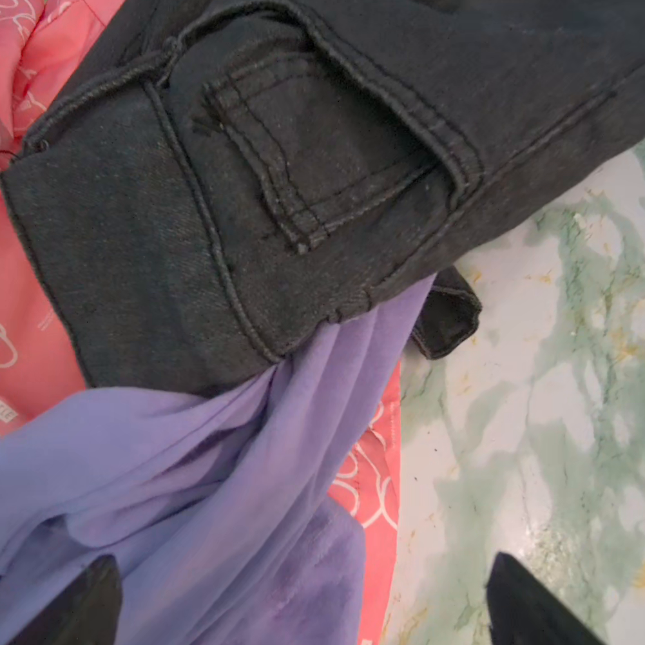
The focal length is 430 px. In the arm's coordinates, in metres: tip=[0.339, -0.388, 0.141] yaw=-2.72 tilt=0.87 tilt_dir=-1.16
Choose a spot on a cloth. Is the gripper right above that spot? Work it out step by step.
Cloth: pixel (182, 483)
Spot straight below the gripper: (291, 557)
Error right in the picture ≈ -0.030 m
Error up in the picture ≈ 0.020 m
Picture right, in the arm's axes = (cos(yaw), sin(yaw)) = (cos(-2.72), sin(-2.72)) = (-0.912, -0.409)
Picture up, in the arm's axes = (-sin(yaw), cos(yaw)) = (0.409, -0.912)
Move = error right · picture right + error up · picture up = -0.030 · (-0.912, -0.409) + 0.020 · (0.409, -0.912) = (0.036, -0.006) m
Goal = tip + move = (0.339, -0.388) + (0.036, -0.006) = (0.375, -0.394) m
Distance to move = √(0.036² + (-0.006)²) = 0.036 m
Lined up (within 0.02 m)? 0.036 ≥ 0.02, so no
